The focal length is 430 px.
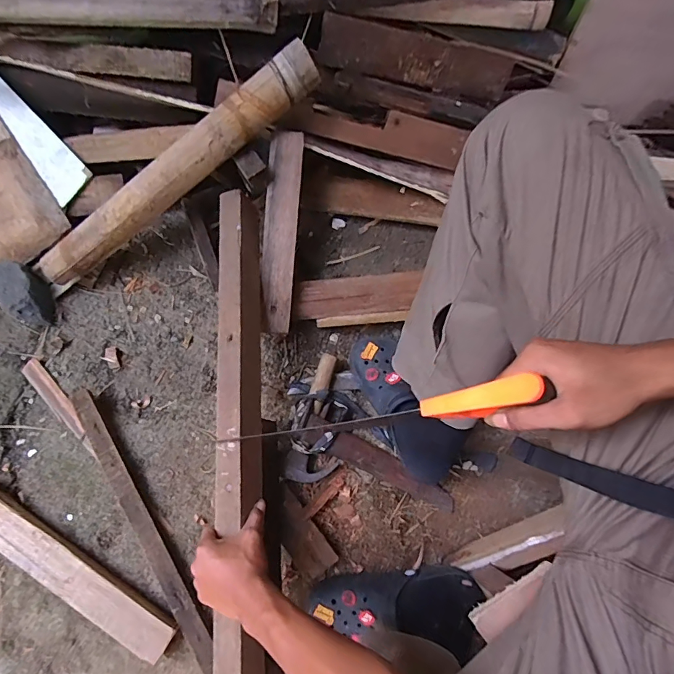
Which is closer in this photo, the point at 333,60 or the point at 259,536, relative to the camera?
the point at 259,536

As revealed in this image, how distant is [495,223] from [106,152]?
655 mm

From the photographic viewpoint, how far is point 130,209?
671 millimetres

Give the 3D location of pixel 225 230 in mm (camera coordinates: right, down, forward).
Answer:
(-177, -160, 676)

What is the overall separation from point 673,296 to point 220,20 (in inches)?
27.18

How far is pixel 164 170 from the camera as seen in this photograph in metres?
0.66

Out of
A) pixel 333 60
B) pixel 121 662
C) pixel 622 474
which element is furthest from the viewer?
pixel 333 60

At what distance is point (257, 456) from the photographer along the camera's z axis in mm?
587

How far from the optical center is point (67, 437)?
677 mm

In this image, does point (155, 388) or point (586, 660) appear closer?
point (586, 660)

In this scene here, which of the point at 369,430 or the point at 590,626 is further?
the point at 369,430

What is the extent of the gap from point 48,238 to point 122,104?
0.26 metres

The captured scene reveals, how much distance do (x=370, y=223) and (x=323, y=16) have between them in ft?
1.02

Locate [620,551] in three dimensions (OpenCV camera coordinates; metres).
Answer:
(0.230, 0.178, 0.366)

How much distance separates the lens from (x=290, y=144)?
2.314 ft

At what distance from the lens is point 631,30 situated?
828 millimetres

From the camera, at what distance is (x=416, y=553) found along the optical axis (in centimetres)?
69.7

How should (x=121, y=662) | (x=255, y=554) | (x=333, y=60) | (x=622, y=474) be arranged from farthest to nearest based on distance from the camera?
1. (x=333, y=60)
2. (x=121, y=662)
3. (x=255, y=554)
4. (x=622, y=474)

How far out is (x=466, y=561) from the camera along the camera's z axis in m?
0.67

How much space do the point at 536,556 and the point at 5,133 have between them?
1073mm

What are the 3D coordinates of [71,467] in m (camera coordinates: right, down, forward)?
(-0.446, 0.220, 0.662)

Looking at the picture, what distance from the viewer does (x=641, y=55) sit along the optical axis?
2.817 feet

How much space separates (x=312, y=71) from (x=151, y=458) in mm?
633
